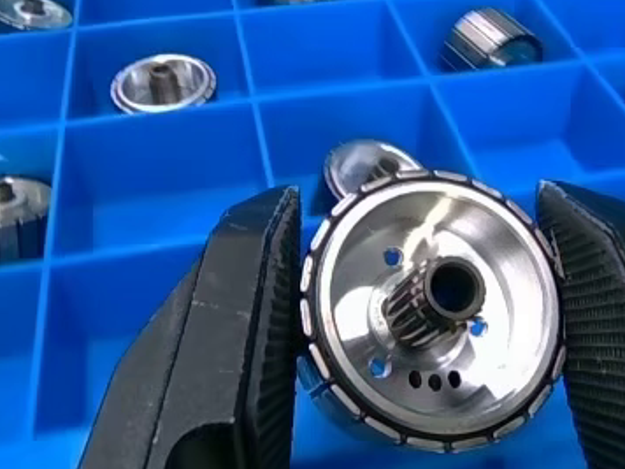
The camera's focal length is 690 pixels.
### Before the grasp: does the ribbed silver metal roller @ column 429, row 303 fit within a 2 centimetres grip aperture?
no

